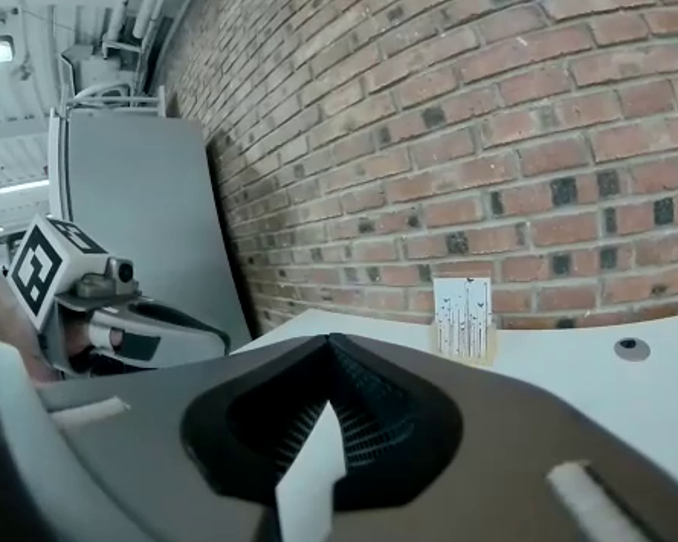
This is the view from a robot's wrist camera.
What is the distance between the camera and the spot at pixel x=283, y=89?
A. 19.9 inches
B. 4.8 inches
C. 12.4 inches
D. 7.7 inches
A
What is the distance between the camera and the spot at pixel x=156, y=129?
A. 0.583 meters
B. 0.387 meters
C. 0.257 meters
A
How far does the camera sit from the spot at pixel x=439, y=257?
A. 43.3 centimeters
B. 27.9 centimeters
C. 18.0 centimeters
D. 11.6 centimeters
A
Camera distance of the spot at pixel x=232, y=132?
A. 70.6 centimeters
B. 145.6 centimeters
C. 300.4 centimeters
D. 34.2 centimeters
A
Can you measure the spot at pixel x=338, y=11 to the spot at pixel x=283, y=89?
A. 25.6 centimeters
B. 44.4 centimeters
A
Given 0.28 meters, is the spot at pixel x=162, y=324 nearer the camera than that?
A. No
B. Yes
B
